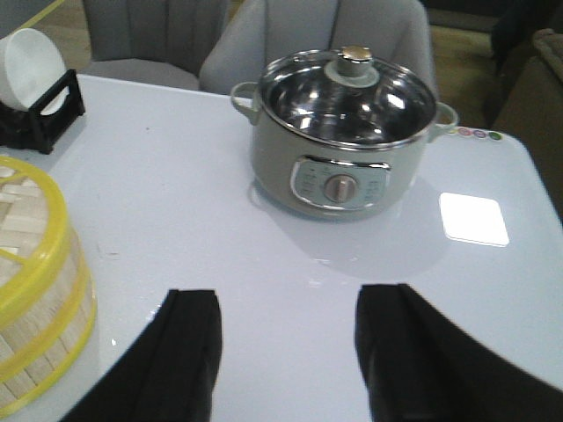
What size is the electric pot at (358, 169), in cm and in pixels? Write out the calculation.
True size ≈ 25.4 cm
Opposite edges: (267, 66), (404, 191)
Size in pixels = √((404 − 267)² + (191 − 66)²) = 185 px
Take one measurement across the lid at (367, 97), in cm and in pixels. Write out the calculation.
True size ≈ 23.5 cm
Opposite edges: (260, 97), (434, 97)
Size in pixels = 434 − 260 = 174 px
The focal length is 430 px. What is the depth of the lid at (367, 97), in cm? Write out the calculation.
Depth = focal length × true size / size in pixels = 430 × 23.5 / 174 = 58.1 cm
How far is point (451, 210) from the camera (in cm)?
65.0
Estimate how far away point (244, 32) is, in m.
0.863
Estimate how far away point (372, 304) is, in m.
0.103
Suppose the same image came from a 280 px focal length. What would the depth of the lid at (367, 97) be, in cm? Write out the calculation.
Depth = focal length × true size / size in pixels = 280 × 23.5 / 174 = 37.8 cm
